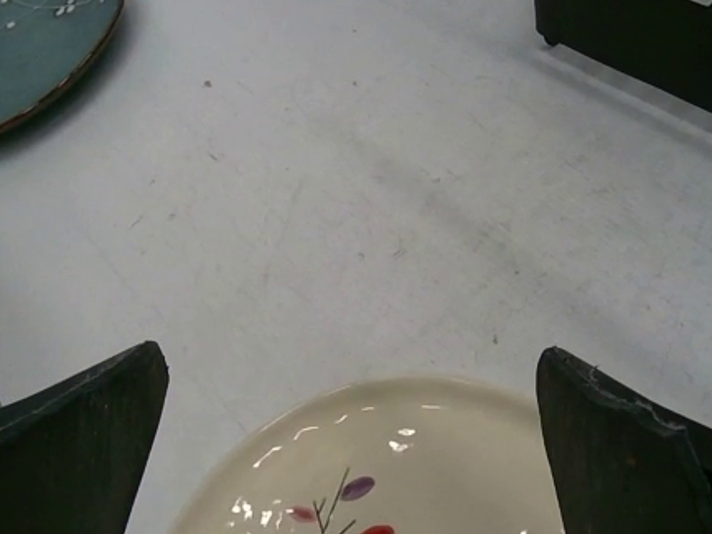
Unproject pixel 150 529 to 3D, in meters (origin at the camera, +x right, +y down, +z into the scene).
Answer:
(-0.090, 0.116, 0.281)

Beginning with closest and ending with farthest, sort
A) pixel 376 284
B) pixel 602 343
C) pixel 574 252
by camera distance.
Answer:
pixel 602 343, pixel 574 252, pixel 376 284

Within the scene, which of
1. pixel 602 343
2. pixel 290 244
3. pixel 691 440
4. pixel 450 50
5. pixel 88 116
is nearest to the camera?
pixel 691 440

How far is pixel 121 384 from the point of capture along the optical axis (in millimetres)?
126

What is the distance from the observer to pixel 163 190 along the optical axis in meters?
0.393

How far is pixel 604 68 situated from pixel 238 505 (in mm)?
279

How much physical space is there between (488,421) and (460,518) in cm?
3.9

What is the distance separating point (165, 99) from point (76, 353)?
7.23 inches

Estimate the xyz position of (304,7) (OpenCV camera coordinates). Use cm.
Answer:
(-3.5, -17.5, 44.3)

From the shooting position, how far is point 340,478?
0.259 m

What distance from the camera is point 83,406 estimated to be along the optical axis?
0.110 meters

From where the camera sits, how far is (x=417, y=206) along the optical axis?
12.89 inches

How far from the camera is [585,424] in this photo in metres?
0.116

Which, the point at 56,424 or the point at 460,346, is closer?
the point at 56,424

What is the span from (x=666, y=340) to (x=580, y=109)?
0.132 metres

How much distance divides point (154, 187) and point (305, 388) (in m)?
0.176

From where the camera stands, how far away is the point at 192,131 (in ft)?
1.355

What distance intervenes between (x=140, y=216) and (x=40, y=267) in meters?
0.069

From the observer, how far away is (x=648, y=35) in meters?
0.276

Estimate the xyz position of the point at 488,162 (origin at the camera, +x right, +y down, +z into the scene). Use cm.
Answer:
(6.7, -5.3, 32.8)

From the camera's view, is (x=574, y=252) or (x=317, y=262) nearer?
(x=574, y=252)

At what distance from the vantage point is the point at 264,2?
1.513ft

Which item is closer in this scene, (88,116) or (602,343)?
(602,343)
